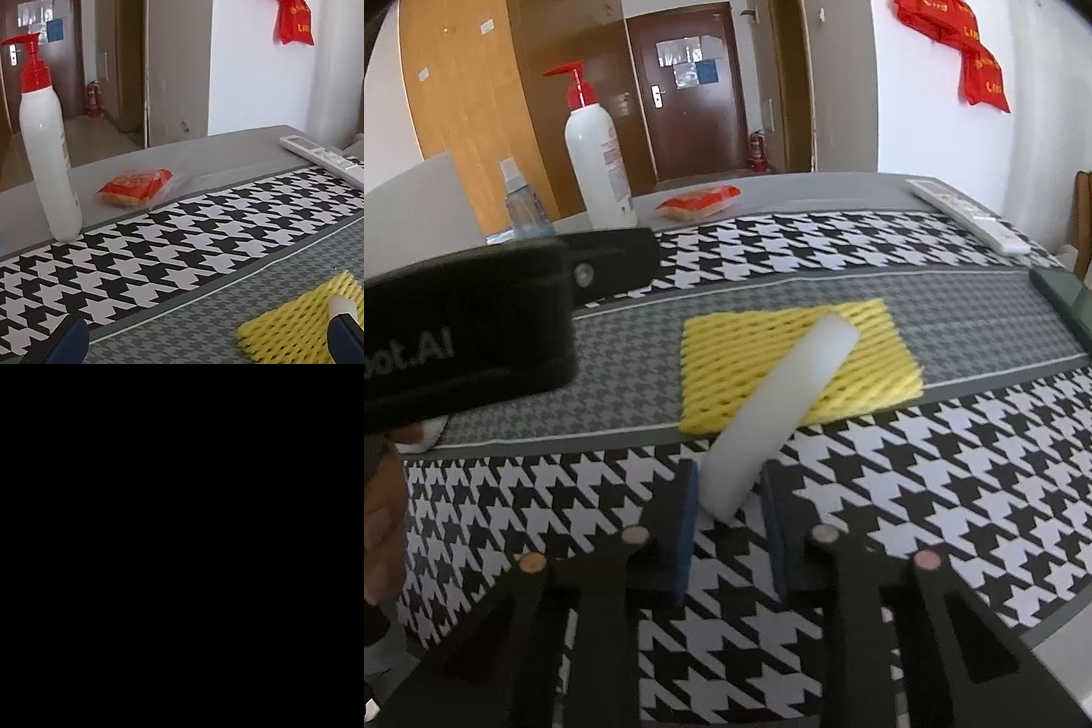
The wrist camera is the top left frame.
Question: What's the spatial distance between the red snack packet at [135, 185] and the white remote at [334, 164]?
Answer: 28.2 centimeters

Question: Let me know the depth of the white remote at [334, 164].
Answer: 38.2 centimeters

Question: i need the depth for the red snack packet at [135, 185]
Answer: 31.7 centimeters

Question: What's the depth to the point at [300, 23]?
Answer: 122.6 centimeters

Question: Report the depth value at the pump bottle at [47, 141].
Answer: 22.4 centimeters

